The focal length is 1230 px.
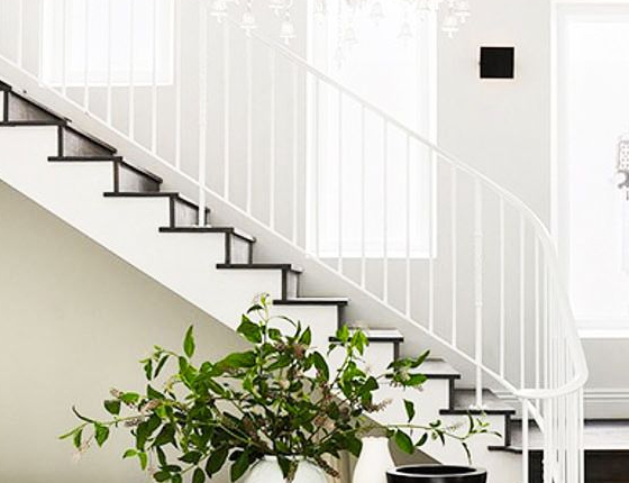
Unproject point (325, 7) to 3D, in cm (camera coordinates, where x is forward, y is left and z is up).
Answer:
(398, -3, 75)

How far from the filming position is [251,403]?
353 cm

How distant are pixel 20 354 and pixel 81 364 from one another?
354mm

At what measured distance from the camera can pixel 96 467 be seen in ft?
22.8

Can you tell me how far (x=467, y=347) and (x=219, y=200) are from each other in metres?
1.64

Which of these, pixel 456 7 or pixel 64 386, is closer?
pixel 456 7

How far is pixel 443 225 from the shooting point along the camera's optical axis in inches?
280

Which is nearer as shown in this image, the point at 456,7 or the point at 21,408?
the point at 456,7

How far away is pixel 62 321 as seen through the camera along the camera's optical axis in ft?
22.9

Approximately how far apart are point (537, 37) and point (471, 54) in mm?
392

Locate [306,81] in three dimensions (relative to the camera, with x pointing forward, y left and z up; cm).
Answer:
(701, 5, 90)

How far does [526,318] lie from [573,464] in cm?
244

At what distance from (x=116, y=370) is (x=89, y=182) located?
1575 millimetres

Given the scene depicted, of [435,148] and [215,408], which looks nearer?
[215,408]

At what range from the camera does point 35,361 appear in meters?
7.00

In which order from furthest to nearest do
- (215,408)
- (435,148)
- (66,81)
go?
(66,81), (435,148), (215,408)

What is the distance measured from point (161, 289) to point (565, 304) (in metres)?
2.79

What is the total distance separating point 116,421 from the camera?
353cm

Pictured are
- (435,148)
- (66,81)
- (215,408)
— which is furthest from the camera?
(66,81)

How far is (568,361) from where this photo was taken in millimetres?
5169

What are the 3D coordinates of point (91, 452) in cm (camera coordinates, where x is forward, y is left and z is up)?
(703, 128, -121)

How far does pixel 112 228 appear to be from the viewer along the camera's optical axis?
576 centimetres

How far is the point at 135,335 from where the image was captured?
22.9 feet
